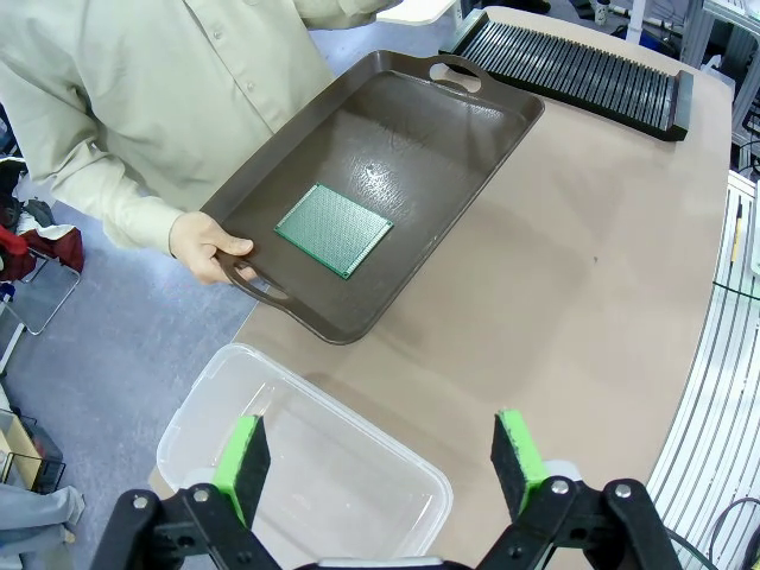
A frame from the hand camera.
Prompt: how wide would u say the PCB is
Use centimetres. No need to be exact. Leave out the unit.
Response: 8

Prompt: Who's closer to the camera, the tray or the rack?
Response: tray

